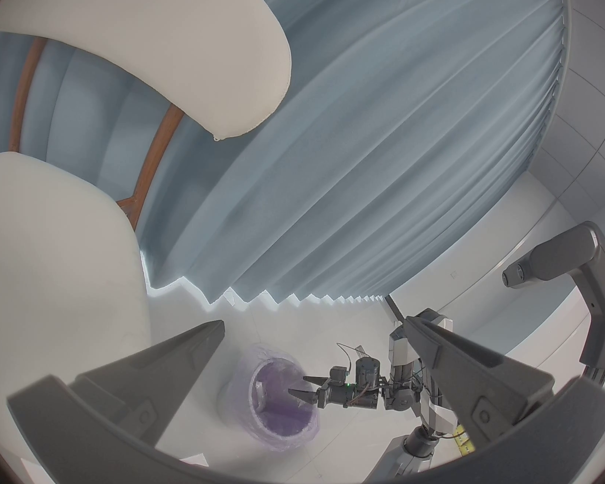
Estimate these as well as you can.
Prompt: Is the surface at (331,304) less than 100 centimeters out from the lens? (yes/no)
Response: No

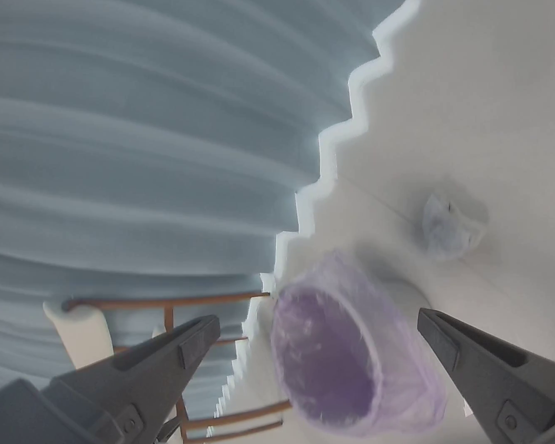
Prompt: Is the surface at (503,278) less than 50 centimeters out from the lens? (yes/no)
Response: Yes

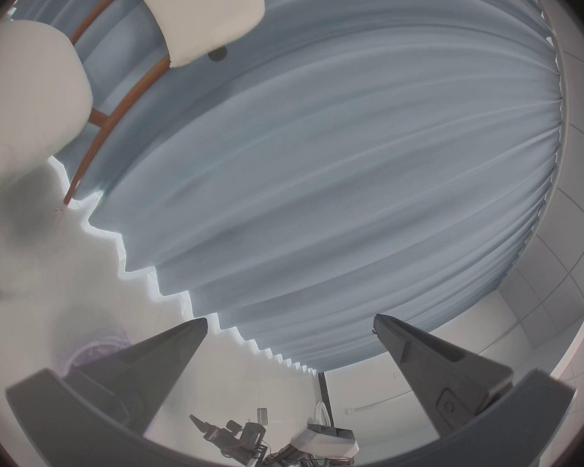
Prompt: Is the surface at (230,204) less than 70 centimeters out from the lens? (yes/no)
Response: Yes

